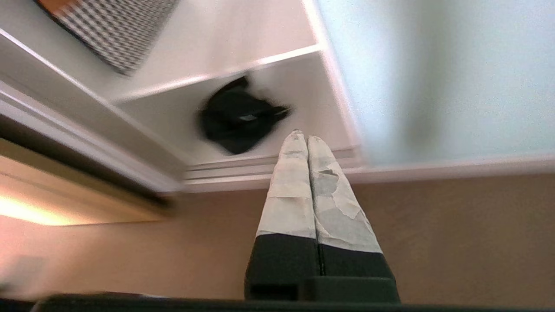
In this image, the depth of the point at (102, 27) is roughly 78 centimetres.
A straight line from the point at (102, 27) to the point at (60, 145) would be 40 centimetres long.
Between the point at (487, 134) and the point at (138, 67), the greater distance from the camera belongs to the point at (138, 67).
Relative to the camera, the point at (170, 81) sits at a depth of 78 centimetres.
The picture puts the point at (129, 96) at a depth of 83 centimetres.
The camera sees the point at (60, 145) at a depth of 89 centimetres.
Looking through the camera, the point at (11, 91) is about 68 centimetres away.
